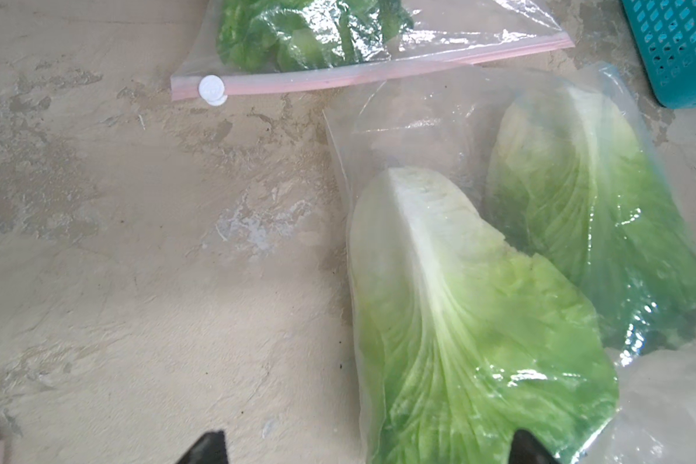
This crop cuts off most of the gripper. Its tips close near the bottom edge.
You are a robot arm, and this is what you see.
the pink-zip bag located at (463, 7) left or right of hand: right
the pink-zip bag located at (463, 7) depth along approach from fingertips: 24.5 cm
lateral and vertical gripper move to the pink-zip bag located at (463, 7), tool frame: right: 6.7 cm; up: 9.1 cm
